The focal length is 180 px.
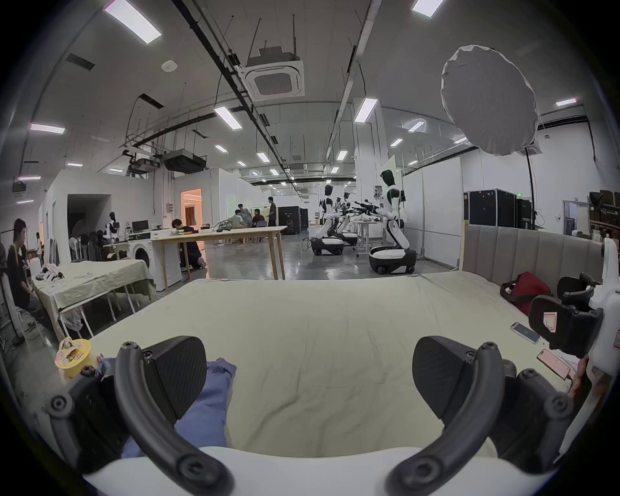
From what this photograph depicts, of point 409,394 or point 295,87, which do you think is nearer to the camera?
point 409,394

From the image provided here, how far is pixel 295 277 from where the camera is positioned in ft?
8.954

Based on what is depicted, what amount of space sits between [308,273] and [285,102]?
6098mm

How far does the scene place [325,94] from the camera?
4592mm

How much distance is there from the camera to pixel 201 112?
410.3cm

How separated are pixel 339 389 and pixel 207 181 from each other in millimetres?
7870

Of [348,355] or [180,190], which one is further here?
[180,190]

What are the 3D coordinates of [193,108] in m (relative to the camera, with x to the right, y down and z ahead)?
(-3.584, -4.281, 3.784)

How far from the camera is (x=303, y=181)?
814.5 centimetres

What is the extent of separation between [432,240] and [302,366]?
3344 mm

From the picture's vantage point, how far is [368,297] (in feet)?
2.798

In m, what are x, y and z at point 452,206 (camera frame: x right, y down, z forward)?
(2.243, -0.669, 2.294)

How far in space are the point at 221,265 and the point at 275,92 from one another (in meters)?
3.684

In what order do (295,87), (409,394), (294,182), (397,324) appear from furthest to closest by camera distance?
1. (294,182)
2. (295,87)
3. (397,324)
4. (409,394)

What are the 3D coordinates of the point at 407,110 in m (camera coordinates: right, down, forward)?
(3.744, -5.292, 5.103)

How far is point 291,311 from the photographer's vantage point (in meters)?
0.758

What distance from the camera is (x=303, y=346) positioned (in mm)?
519

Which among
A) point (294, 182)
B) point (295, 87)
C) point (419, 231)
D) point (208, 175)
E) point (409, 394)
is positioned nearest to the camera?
point (409, 394)

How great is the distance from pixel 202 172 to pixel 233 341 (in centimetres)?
782.1

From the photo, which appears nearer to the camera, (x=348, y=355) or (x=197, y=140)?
(x=348, y=355)

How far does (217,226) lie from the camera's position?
2326mm

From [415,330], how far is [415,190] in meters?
3.575

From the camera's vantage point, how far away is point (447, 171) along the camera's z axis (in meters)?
2.273
